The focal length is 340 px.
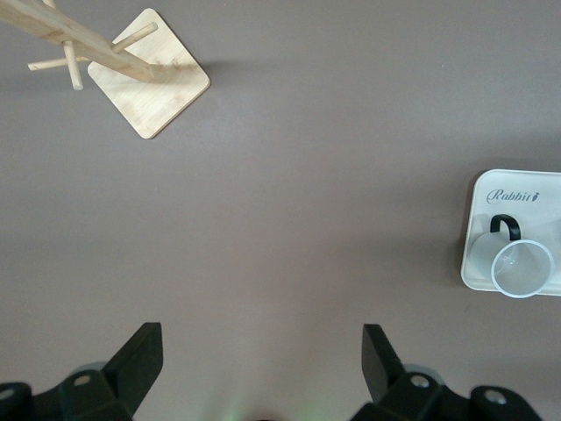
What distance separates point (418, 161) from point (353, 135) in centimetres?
12.3

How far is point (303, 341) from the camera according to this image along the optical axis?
0.66 meters

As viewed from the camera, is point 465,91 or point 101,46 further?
point 465,91

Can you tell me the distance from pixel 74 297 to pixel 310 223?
0.50 metres

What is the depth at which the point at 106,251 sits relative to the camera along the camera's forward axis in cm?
65.4

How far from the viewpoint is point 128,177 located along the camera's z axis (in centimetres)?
62.7

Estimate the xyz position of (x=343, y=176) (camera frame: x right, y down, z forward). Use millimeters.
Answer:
(106, -67, 605)

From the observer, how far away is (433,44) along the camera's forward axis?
1.832 feet

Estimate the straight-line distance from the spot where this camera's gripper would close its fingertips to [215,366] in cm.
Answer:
58.7

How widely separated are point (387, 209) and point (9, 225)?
723 mm

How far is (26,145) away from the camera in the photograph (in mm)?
627

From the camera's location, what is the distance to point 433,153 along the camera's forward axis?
58.9cm

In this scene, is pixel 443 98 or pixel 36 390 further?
pixel 36 390

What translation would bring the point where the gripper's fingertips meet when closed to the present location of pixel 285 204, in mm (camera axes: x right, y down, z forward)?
(14, -79, 455)

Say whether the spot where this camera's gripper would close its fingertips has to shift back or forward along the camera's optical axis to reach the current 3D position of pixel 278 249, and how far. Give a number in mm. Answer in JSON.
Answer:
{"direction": "forward", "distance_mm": 470}

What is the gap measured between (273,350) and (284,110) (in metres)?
0.46

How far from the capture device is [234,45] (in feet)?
1.89

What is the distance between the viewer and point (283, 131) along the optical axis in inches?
23.49

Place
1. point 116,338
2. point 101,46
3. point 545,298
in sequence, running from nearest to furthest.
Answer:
1. point 101,46
2. point 545,298
3. point 116,338

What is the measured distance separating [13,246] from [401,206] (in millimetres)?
749

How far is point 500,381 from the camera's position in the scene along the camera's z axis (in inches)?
25.78

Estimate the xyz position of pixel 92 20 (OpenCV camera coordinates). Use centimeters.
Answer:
(-33.0, -33.5, 58.3)

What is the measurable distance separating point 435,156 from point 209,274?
46.4cm

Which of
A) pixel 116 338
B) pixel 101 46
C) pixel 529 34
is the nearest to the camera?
pixel 101 46

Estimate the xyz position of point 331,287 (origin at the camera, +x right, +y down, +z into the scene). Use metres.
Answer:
(0.091, 0.137, 0.641)

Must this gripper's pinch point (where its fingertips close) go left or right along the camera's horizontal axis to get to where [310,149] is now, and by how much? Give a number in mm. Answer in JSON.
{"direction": "right", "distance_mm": 59}
